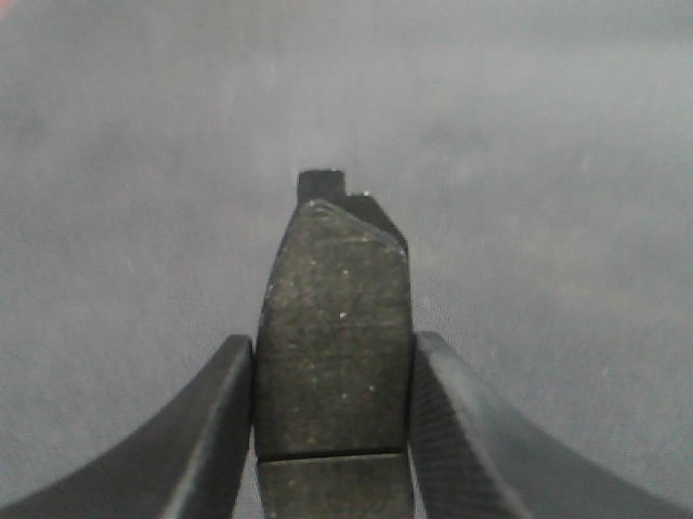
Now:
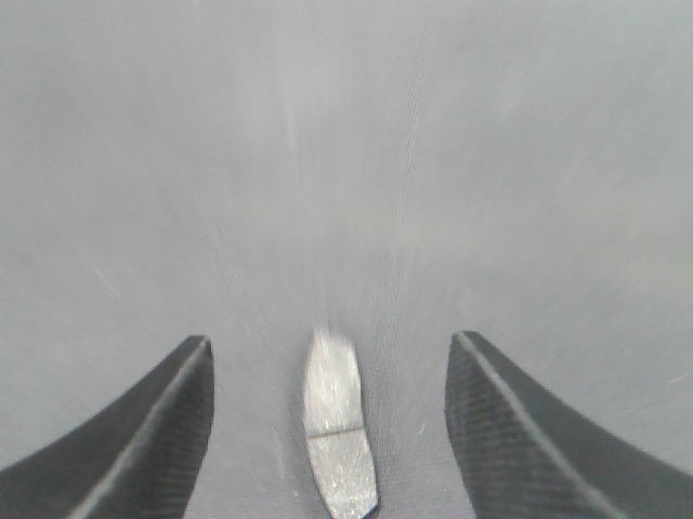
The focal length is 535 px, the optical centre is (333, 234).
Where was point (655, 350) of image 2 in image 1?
[584, 352]
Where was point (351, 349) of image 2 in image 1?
hidden
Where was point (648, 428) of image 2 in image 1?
[577, 414]
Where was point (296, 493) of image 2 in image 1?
hidden
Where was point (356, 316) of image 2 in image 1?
hidden
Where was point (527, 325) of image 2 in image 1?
[476, 325]
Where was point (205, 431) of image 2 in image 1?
on the gripper
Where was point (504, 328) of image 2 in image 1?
[455, 325]
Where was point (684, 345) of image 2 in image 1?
[609, 350]
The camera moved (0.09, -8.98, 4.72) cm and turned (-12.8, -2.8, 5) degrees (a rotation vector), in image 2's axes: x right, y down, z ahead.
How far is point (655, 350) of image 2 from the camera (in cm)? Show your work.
In image 1: (584, 352)
Lens distortion: small
Corrected for the turn = (584, 352) rotated by (12.8, 2.8, -5) degrees = (616, 209)
Parallax in y = 209 - 350 = -141 px
Pixels from centre = 209 - 234 = -25 px
Depth = (focal length * move down - pixels from centre * move ahead) / parallax = (535 * (-8.98) - (-25) * 4.72) / (-141) = (-4804.3 - (-118)) / (-141) = -4686.3 / (-141) = 33.2 cm
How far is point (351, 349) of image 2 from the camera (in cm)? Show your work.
In image 1: hidden, so can't triangulate
Estimated depth ~ 33.8 cm
